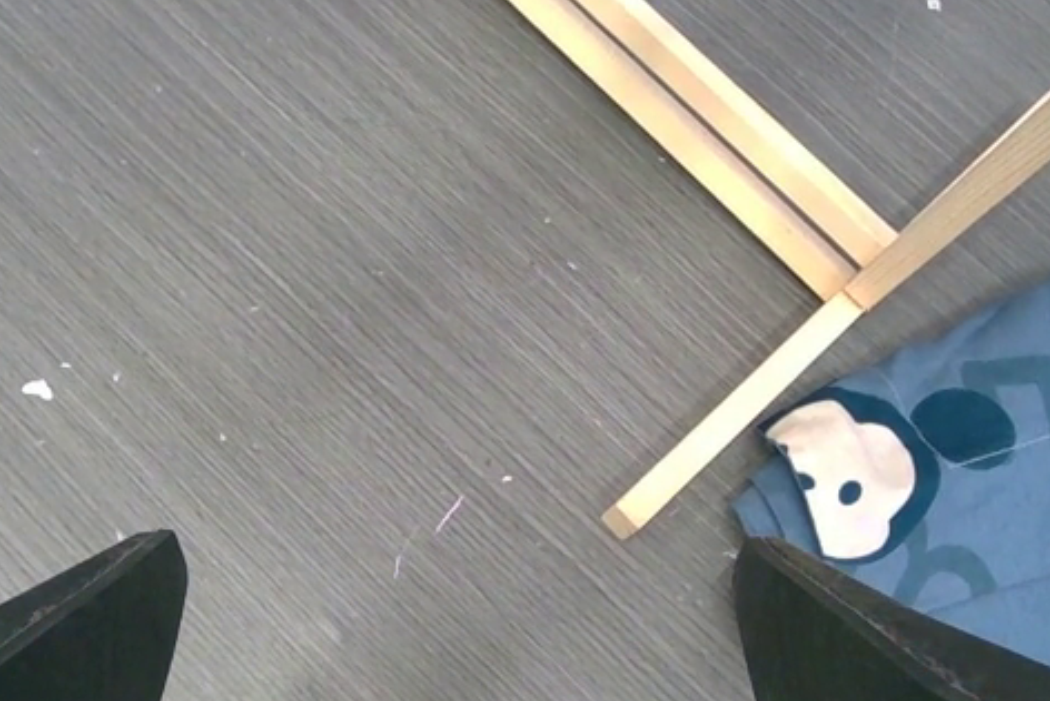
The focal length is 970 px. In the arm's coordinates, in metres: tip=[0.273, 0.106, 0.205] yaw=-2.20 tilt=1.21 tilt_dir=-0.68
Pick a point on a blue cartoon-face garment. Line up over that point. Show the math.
Blue cartoon-face garment: pixel (866, 455)
Spot straight below the gripper: (385, 674)
Offset right in the image: about 0.163 m
Offset up in the image: about 0.072 m
Image right, in the arm's axes = (cos(yaw), sin(yaw)) = (cos(-2.20), sin(-2.20)) = (-0.589, -0.808)
Image up, in the arm's axes = (-sin(yaw), cos(yaw)) = (0.808, -0.589)
Move = offset right * image right + offset up * image up = 0.163 * (-0.589, -0.808) + 0.072 * (0.808, -0.589) = (-0.038, -0.174) m
New position = tip + move = (0.273, 0.106) + (-0.038, -0.174) = (0.235, -0.068) m
Distance to move = sqrt((-0.038)^2 + (-0.174)^2) = 0.178 m
Already lined up (within 0.02 m)? 0.178 >= 0.02, so no
